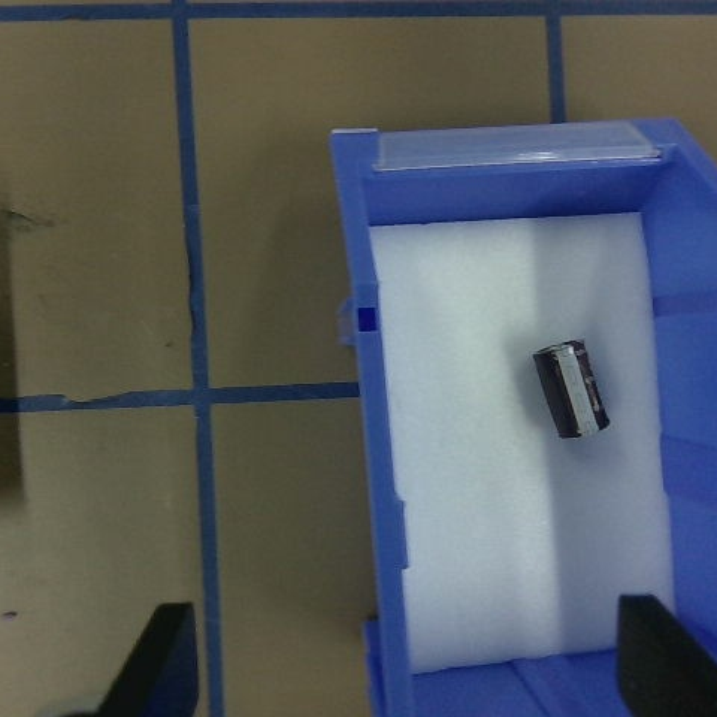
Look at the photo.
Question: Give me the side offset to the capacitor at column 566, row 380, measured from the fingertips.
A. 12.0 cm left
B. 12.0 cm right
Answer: B

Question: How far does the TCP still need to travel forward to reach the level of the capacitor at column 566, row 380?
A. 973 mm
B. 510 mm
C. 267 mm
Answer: C

